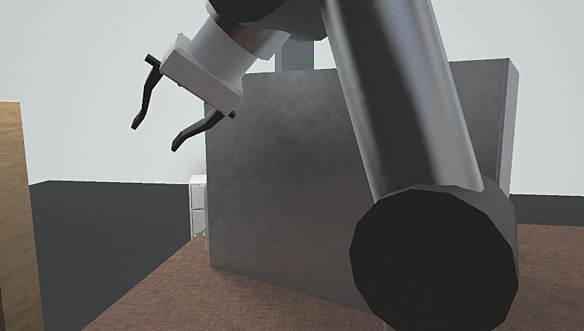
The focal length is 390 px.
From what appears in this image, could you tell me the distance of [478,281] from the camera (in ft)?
0.808

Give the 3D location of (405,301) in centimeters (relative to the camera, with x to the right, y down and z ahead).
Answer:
(7.9, 9.5, 27.2)

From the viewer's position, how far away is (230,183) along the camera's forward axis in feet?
1.977

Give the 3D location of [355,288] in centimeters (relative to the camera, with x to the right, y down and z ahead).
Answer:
(8.3, 16.1, 51.0)

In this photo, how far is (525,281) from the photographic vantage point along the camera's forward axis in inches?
23.32

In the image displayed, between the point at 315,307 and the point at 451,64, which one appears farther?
the point at 315,307

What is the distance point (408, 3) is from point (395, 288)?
0.200 meters

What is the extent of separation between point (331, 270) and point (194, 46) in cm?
33.1

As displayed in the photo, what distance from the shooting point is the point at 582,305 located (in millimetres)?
521

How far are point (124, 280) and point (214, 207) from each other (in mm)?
2265

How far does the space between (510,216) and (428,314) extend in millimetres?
100

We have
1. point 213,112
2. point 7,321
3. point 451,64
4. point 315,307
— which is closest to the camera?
point 451,64

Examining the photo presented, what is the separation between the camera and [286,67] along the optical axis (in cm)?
68.2

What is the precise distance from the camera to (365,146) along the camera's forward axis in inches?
11.86

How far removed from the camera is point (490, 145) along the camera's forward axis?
15.88 inches

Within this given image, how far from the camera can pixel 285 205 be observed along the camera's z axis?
552 millimetres

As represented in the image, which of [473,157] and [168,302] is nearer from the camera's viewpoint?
[473,157]

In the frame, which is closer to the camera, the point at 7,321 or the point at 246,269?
the point at 246,269

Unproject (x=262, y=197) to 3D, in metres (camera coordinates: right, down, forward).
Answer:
(-0.044, 0.047, 0.573)

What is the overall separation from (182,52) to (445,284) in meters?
0.309

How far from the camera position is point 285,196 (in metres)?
0.550

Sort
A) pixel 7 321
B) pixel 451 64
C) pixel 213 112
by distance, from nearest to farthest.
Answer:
pixel 451 64, pixel 213 112, pixel 7 321

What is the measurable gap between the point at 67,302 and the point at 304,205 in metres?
2.308
